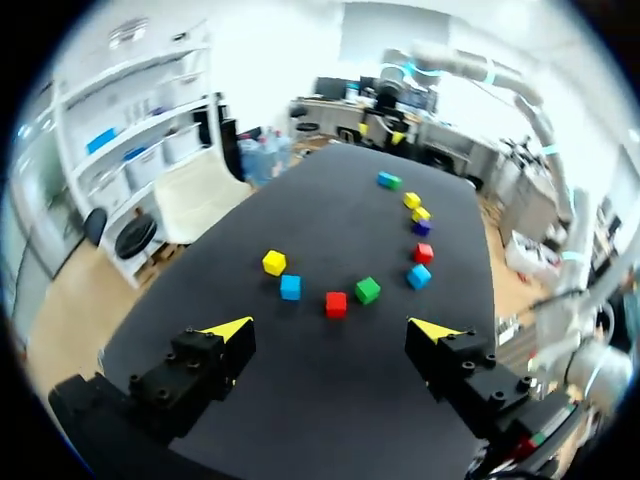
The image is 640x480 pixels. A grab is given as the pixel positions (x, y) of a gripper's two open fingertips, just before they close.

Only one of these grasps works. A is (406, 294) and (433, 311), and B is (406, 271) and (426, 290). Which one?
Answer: B

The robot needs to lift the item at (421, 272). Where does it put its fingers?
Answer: [[407, 269], [428, 291]]

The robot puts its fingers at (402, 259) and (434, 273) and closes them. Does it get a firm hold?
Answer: No

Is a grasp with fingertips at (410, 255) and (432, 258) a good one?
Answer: Yes

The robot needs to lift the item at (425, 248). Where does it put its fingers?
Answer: [[413, 246], [429, 268]]

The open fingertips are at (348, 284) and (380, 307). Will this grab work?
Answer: Yes

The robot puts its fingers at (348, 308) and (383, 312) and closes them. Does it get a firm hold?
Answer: No

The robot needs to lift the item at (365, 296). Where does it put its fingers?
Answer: [[349, 292], [382, 294]]

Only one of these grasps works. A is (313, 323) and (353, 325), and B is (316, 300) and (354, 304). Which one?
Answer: B

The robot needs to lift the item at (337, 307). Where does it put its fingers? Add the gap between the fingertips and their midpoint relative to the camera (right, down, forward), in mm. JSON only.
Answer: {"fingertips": [[320, 307], [350, 307]], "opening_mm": 50, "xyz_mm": [9, 103, 334]}

